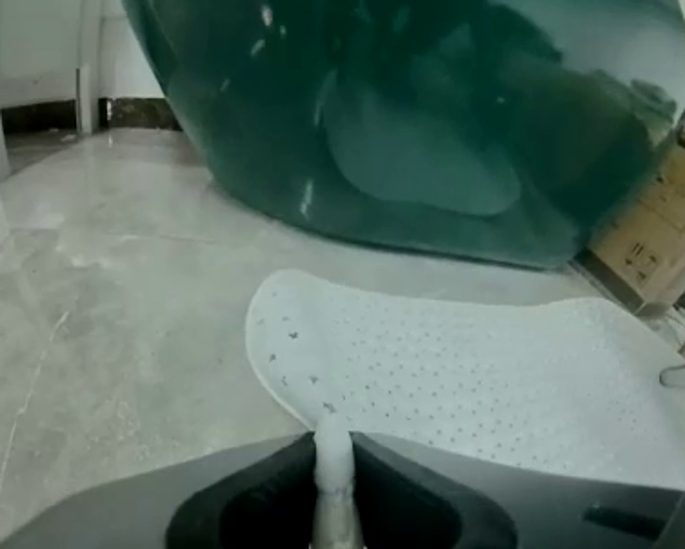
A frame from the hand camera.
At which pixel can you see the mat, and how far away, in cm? (475, 375), 22 cm
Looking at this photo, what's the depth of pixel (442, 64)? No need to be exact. Close to 23 cm.
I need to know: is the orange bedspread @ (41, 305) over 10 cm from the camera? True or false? I can't tell, because I don't see any orange bedspread.
